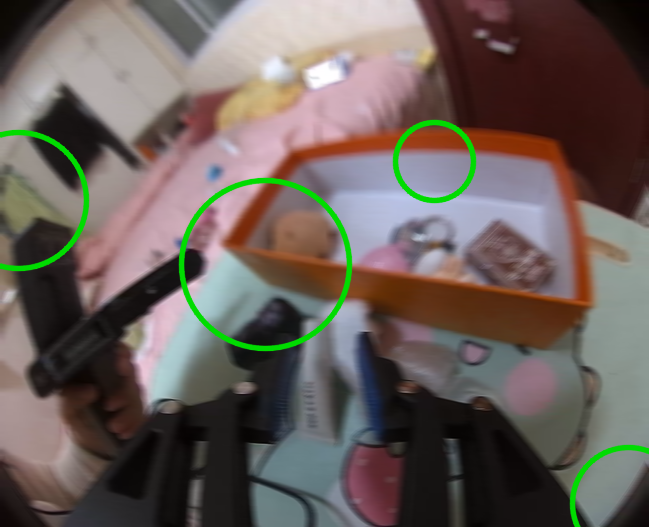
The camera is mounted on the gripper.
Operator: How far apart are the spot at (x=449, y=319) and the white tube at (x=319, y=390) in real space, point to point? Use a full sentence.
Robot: A straight line from the spot at (x=449, y=319) to the white tube at (x=319, y=390) would be 0.090 m long.
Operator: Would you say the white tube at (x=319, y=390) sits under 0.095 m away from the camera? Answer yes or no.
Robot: No.
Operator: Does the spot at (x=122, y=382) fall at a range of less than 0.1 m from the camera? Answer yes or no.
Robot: No.
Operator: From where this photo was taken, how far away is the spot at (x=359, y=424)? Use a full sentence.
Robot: In camera coordinates, the spot at (x=359, y=424) has a depth of 0.139 m.
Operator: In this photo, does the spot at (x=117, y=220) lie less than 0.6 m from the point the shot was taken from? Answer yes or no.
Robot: No.
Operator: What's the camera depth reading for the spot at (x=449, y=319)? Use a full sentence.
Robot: The scene depth at the spot at (x=449, y=319) is 0.126 m.
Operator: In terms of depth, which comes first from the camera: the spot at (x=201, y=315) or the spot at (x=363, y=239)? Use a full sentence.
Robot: Looking at the spot at (x=201, y=315) and the spot at (x=363, y=239), the camera sits closer to the spot at (x=363, y=239).
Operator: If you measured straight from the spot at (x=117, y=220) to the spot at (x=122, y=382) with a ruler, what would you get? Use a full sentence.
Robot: Going straight from the spot at (x=117, y=220) to the spot at (x=122, y=382) covers 1.483 m.
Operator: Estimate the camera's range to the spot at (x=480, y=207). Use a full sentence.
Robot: The distance from the camera to the spot at (x=480, y=207) comes out to 0.177 m.
